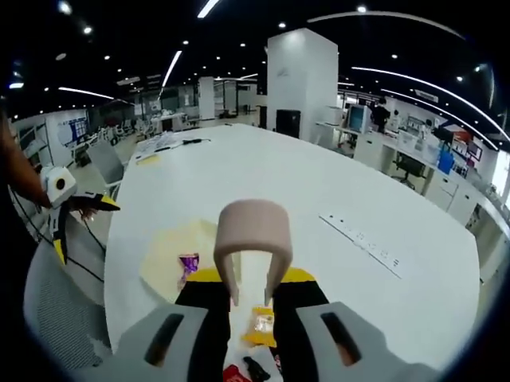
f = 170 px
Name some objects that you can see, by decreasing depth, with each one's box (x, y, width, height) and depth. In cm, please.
1. white cabinet: [354, 134, 29, 37]; 177.6 cm
2. yellow sticky note: [136, 154, 23, 12]; 86.3 cm
3. purple wrapped candy: [178, 253, 21, 37]; 29.1 cm
4. white power strip: [320, 214, 82, 65]; 29.0 cm
5. yellow sticky note: [139, 220, 102, 83]; 28.3 cm

